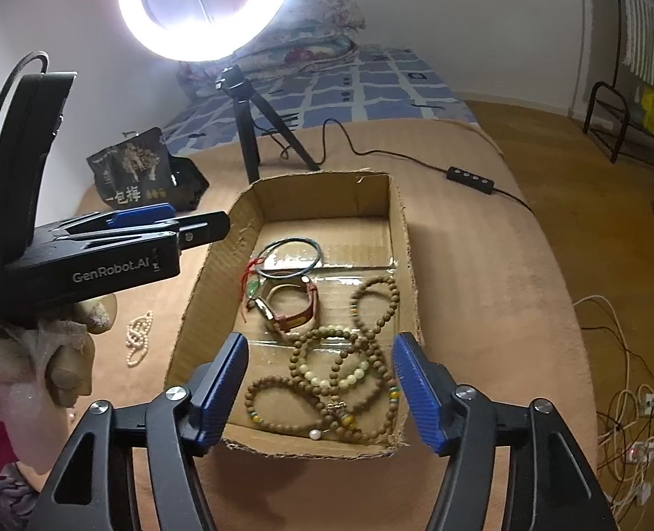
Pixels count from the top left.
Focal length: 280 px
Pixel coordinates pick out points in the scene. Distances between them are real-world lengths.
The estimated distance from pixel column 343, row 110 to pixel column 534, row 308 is 22.4 inches.
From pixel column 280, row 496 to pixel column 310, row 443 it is 2.4 inches.
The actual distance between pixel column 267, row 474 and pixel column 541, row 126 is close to 69.8 inches.
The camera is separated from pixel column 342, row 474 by 6.8 inches.
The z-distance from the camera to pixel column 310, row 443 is 6.9 inches.
